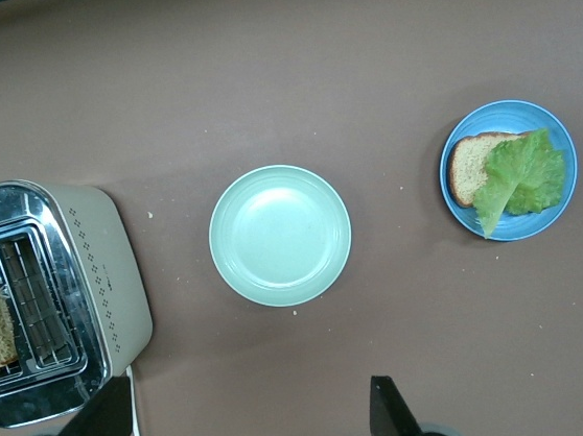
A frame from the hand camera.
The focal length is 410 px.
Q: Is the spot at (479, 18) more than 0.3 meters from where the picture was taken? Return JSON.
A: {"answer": true}
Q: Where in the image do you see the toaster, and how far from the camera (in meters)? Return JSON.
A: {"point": [97, 291], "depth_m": 0.423}
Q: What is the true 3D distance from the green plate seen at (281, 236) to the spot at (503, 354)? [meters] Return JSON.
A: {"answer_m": 0.384}
